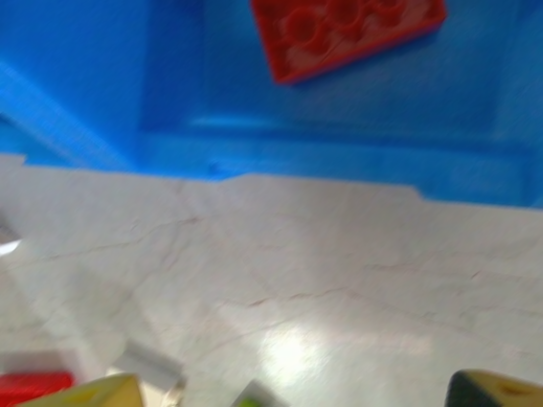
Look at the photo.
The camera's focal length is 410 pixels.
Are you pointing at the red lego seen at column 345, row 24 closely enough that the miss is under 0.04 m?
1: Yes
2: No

2

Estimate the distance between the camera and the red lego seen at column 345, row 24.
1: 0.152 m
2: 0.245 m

1

